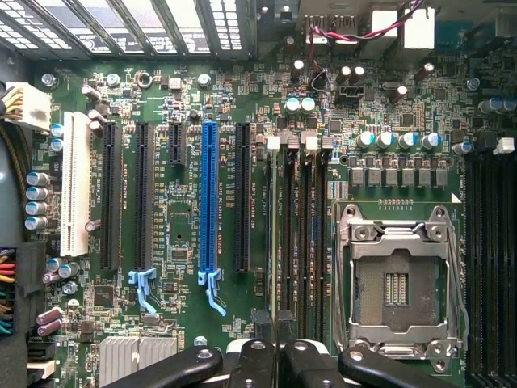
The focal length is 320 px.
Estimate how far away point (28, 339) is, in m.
0.20
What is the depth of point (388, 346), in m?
0.19
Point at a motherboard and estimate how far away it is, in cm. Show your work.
Location: (230, 201)
Endpoints: (30, 219), (465, 217)
Span in the image = sqrt((465 - 30)**2 + (219 - 217)**2) = 435 px
Physical span ~ 27.0 cm
Depth = focal length * physical span / span in the image = 320 * 27.0 / 435 = 19.9 cm
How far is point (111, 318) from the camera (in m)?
0.20
